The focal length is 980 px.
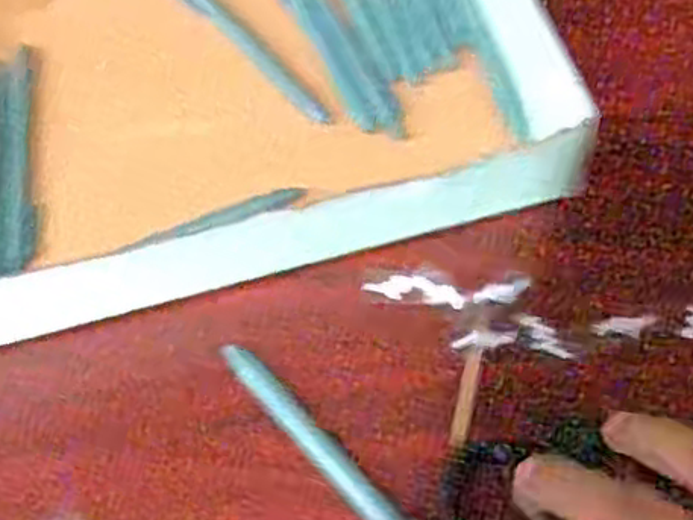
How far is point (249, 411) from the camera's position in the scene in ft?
1.303

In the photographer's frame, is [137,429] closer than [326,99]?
Yes

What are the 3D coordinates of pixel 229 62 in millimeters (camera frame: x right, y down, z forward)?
(-59, -99, 493)

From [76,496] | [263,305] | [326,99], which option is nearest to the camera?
[76,496]

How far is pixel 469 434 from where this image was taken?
1.286ft

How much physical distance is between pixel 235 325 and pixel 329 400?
53mm

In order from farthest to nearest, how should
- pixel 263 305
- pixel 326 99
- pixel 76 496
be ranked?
pixel 326 99 → pixel 263 305 → pixel 76 496

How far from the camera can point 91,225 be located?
438 mm

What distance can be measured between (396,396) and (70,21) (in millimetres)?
263

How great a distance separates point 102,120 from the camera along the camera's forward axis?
1.556 feet

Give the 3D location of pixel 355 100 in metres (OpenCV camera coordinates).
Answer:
(0.004, -0.076, 0.471)

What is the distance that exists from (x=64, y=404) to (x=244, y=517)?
0.092m

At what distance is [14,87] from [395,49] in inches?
7.40

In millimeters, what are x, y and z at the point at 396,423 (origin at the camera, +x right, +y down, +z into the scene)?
(20, 66, 395)

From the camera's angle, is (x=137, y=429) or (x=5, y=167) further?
(x=5, y=167)

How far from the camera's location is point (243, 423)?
394 mm

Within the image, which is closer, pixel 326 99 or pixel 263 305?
pixel 263 305

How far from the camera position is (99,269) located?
1.321 feet

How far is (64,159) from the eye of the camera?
46.0cm

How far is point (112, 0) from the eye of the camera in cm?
51.4

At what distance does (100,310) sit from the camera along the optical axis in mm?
410

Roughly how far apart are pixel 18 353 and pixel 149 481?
84 millimetres

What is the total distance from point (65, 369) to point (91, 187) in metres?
0.090
